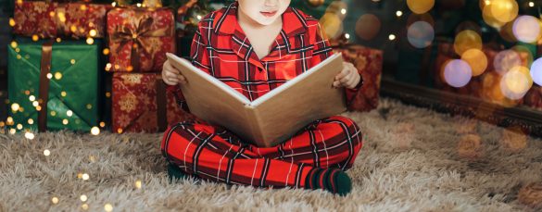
how far is the open book at (267, 106) from the gift ribbon at (44, 84) in real life
Give it in cm. Roughly is fine.
approx 80 centimeters

The red wrapped present at (144, 104) is how far from the green wrapped present at (56, 83), in cm? Roughly is fine.
That's roughly 24 centimeters.

How far from the camera would you say the gift ribbon at (44, 84) is, in cm? Roughly is fine.
Roughly 220 centimeters from the viewpoint.

